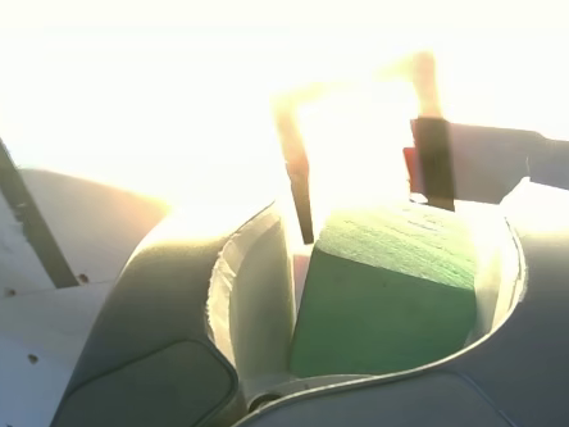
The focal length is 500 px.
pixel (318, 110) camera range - 283 mm
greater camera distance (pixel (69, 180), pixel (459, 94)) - pixel (69, 180)
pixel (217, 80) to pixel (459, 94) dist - 133 mm
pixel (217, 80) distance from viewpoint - 282 mm
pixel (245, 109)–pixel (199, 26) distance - 50 mm
